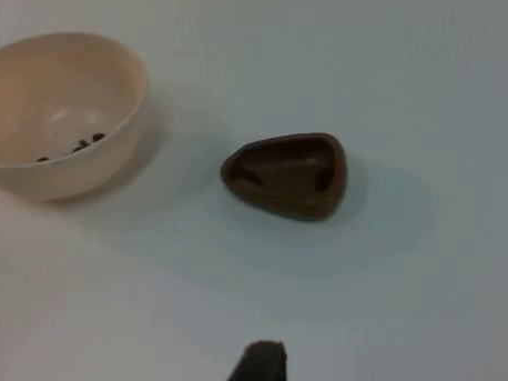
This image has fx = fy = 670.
length (the cup): 9.4 centimetres
depth of the cup: 48.2 centimetres
distance camera to the bowl: 54.6 centimetres
